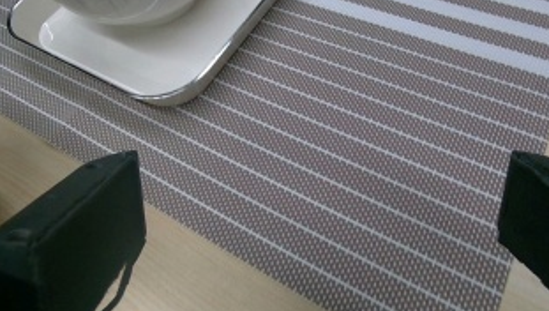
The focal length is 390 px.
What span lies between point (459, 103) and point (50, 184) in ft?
0.70

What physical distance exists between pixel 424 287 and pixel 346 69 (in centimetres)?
11.6

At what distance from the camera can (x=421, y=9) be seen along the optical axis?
8.77 inches

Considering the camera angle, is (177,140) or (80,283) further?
(177,140)

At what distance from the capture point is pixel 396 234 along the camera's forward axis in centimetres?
16.6

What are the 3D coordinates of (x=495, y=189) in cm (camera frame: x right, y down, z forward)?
(9.9, 1.5, 16.8)

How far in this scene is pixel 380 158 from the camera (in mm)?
183

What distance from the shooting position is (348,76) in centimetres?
20.7

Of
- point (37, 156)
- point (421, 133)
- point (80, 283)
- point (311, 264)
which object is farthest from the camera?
point (37, 156)

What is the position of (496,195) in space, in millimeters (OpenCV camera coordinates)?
(99, 18, 167)

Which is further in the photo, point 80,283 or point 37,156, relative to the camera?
point 37,156

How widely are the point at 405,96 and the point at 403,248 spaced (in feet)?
0.26

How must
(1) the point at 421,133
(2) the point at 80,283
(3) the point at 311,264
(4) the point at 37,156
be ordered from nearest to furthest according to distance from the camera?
(2) the point at 80,283, (3) the point at 311,264, (1) the point at 421,133, (4) the point at 37,156

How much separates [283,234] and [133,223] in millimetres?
96

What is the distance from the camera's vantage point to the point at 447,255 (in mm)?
159

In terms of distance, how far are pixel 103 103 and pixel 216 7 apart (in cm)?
9.2

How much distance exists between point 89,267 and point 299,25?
0.635 ft

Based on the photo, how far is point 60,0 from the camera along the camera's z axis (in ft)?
0.66

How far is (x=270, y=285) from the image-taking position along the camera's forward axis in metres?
0.16

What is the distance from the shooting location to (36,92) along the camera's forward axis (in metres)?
0.23

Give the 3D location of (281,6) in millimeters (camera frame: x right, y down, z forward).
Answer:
(5, -95, 239)

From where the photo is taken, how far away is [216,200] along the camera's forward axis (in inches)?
7.26

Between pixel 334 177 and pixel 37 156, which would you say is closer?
pixel 334 177
